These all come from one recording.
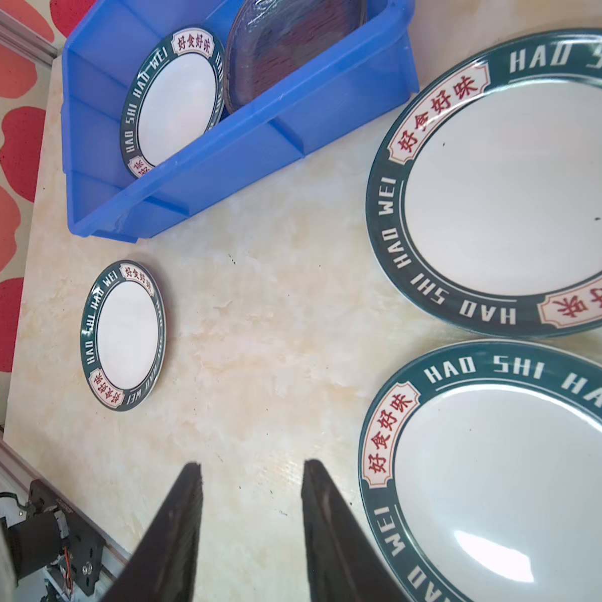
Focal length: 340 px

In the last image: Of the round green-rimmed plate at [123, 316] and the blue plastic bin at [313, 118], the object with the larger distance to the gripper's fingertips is the round green-rimmed plate.
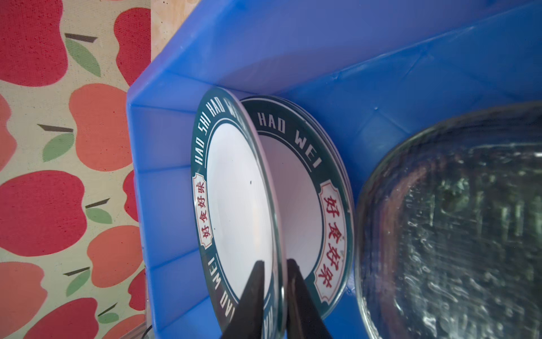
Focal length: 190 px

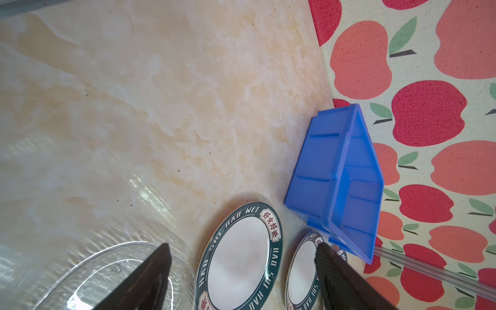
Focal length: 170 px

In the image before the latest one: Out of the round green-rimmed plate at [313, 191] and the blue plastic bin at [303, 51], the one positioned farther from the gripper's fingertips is the blue plastic bin.
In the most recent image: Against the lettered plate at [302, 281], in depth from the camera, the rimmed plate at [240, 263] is closer.
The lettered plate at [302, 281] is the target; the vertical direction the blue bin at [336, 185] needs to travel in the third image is down.
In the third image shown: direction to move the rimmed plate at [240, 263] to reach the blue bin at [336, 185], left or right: right
